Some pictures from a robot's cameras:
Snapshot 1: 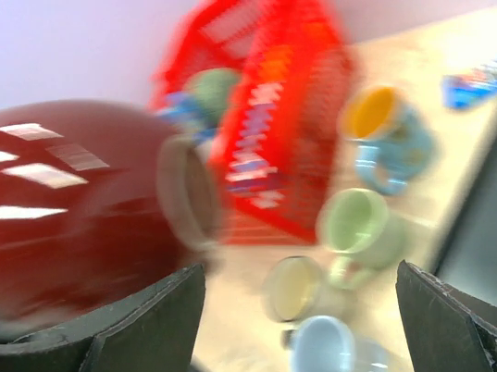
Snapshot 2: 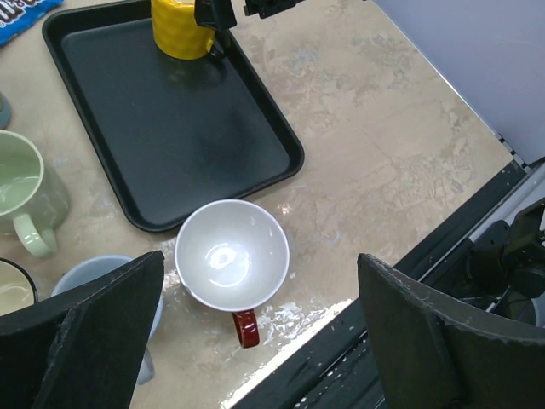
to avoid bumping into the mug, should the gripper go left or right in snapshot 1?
left

